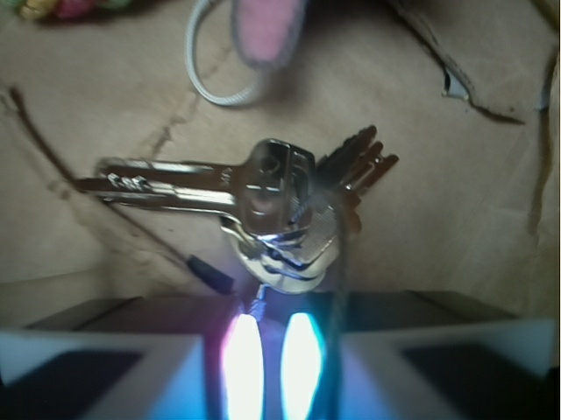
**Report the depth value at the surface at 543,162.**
8.7 centimetres or so.

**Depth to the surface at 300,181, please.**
7.3 centimetres.

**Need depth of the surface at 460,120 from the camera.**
Maybe 8.8 centimetres.

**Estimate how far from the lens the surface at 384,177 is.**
Approximately 8.5 centimetres.

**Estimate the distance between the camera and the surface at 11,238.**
The surface at 11,238 sits about 7.0 centimetres away.

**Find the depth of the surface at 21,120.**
7.1 centimetres from the camera.

